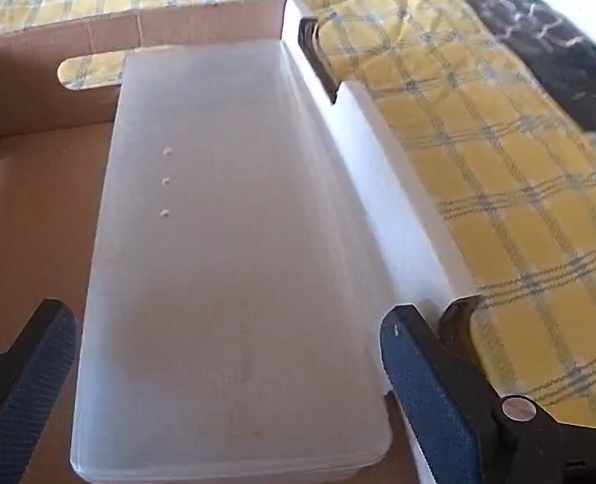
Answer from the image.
Tell me the distance from the camera to the yellow checked cloth at 518,156.
=> Roughly 9.4in.
Compare pixel 292,185 with pixel 242,348: which one is closer to the camera?
=> Pixel 242,348.
What is the depth value of pixel 2,283?
=> Roughly 6.8in.
